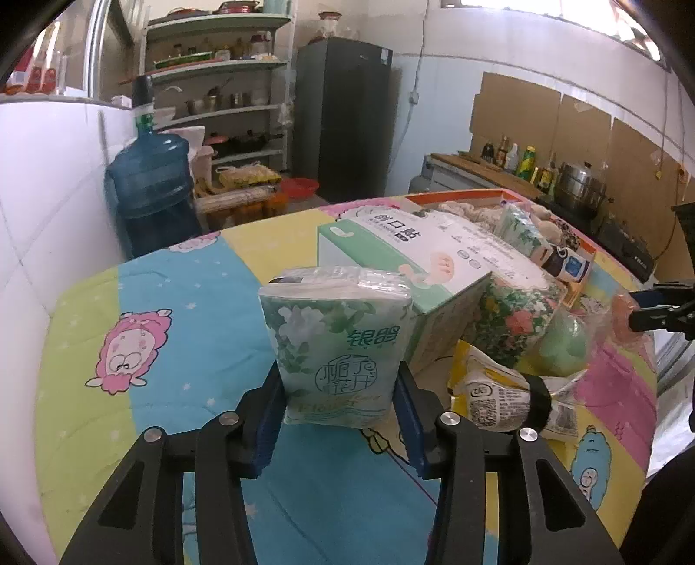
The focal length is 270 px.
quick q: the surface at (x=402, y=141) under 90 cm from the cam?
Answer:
No.
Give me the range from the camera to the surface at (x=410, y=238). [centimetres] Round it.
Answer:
15 cm.
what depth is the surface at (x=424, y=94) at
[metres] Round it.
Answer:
1.53 m.
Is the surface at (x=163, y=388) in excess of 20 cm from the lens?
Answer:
No.
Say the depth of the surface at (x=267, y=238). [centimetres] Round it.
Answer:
27 cm.
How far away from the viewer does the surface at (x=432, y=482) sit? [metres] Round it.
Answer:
0.11 m.
